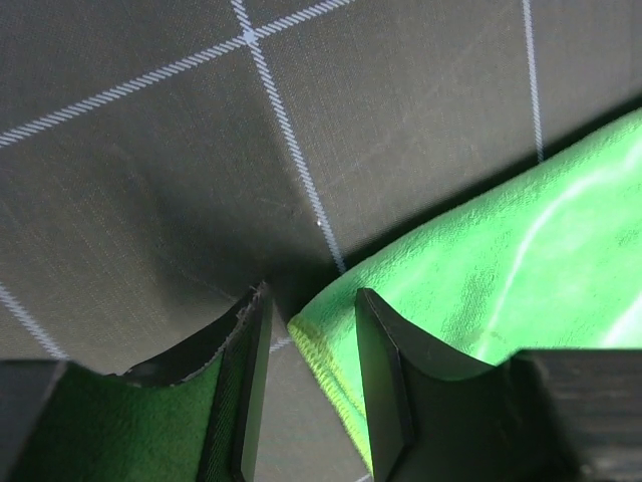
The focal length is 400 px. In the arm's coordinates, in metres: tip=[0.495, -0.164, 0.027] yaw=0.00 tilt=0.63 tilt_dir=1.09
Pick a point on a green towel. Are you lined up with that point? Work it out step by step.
Green towel: at (534, 265)
Going straight down, the gripper lands at: (305, 280)
Offset right in the picture ≈ 0.114 m
Offset up in the picture ≈ -0.006 m, ignoring height (the point only appears above the landing spot because of the viewpoint)
Picture right, in the arm's axes = (cos(yaw), sin(yaw)) = (cos(0.00), sin(0.00)) = (1.000, 0.000)
Picture up, in the arm's axes = (-sin(yaw), cos(yaw)) = (0.000, 1.000)
Move = offset right · picture right + offset up · picture up = 0.114 · (1.000, 0.000) + (-0.006) · (0.000, 1.000) = (0.114, -0.006) m
Target = tip + move = (0.495, -0.164) + (0.114, -0.006) = (0.609, -0.170) m
Length of the move = √(0.114² + (-0.006)²) = 0.114 m
Lined up (within 0.02 m)? 0.114 ≥ 0.02, so no
